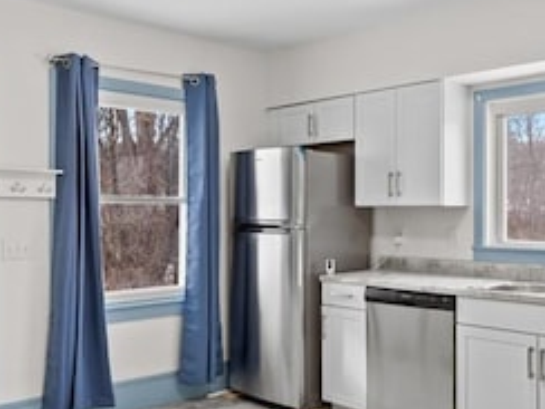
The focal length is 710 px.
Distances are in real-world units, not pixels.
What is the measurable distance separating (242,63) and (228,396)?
239 centimetres

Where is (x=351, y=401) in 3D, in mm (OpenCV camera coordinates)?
(486, 1200, 4262)

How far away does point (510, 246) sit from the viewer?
13.7 ft

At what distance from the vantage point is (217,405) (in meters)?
4.68

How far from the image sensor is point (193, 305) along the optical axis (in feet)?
15.5

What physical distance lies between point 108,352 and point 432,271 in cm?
209

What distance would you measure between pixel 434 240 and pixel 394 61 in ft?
3.87

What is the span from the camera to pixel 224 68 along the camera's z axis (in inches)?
201

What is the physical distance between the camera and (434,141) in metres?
4.23

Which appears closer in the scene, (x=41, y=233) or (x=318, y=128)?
(x=41, y=233)

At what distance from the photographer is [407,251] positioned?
15.5ft

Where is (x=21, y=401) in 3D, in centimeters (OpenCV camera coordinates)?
(-142, 112, 402)

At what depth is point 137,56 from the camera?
459cm

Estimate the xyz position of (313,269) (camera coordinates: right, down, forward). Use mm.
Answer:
(270, 421, 4545)

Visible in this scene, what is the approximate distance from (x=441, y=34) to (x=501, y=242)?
4.30ft

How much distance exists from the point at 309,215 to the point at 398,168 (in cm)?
64

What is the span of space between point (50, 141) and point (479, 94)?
2592mm

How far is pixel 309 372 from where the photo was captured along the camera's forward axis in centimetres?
449

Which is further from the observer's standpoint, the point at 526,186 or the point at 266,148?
the point at 266,148

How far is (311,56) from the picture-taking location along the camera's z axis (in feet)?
16.7
